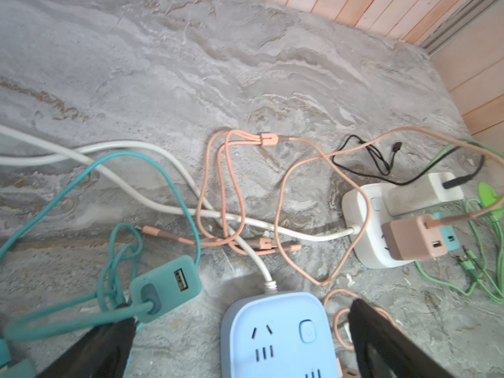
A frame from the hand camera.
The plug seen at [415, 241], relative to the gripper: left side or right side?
right

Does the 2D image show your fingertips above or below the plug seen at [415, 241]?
below

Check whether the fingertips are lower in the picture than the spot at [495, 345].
no

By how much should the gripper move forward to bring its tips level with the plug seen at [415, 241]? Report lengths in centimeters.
11.9

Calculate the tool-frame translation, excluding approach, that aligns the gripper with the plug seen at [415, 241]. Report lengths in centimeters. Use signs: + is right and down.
[18.5, 6.4]

